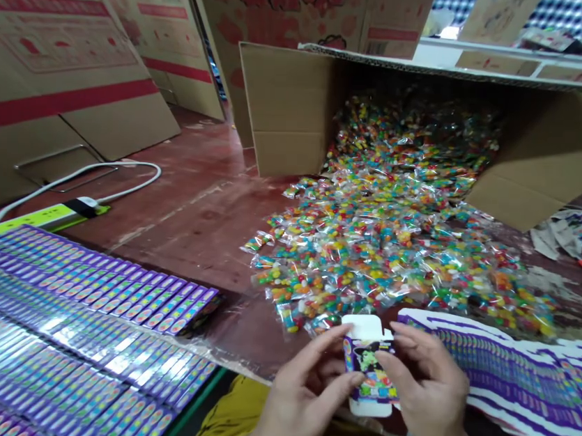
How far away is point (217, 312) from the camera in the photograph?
1.207ft

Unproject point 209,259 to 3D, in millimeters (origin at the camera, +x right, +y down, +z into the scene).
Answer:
(-146, 106, 452)

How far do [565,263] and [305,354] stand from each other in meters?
0.622

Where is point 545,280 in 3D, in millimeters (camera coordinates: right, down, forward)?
(525, 173, 348)

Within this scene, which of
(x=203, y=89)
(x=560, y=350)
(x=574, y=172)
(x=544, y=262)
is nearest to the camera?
(x=560, y=350)

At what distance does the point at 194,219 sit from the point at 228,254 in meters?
0.158

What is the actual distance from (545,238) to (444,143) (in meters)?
0.402

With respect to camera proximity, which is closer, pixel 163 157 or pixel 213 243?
pixel 213 243

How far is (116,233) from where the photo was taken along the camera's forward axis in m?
0.529

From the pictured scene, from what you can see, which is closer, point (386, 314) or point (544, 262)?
point (386, 314)

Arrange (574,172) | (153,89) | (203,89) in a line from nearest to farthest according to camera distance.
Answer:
(574,172) < (153,89) < (203,89)

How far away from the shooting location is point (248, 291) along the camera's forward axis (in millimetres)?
394

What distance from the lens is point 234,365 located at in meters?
0.308

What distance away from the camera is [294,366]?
0.213 meters

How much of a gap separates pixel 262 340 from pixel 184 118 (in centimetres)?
114.7

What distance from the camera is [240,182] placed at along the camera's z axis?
2.167 feet

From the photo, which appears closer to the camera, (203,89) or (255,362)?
(255,362)

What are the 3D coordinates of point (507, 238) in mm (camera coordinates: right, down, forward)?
(533, 65, 439)

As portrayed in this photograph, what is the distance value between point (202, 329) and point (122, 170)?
628 millimetres

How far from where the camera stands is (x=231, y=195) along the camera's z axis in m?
0.618

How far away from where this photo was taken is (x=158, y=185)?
2.155 feet

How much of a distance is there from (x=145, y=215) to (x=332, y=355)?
53.9 cm

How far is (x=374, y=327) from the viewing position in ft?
0.739
